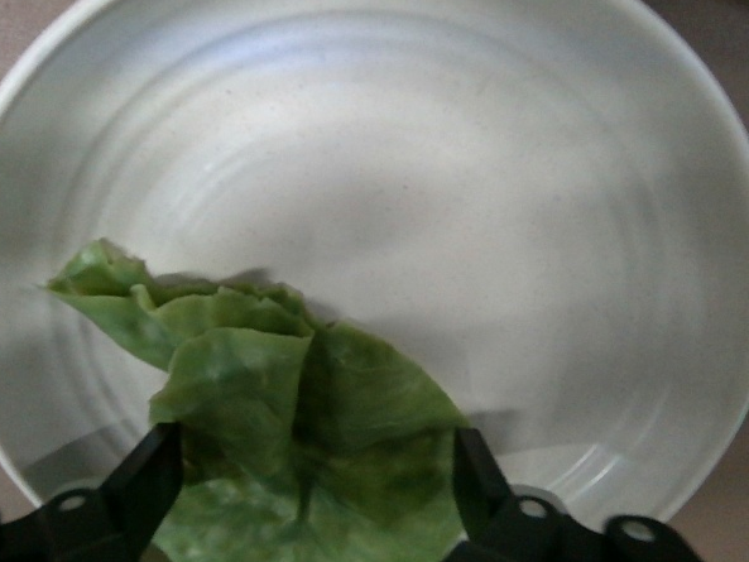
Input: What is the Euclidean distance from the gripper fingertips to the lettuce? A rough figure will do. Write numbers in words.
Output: three centimetres
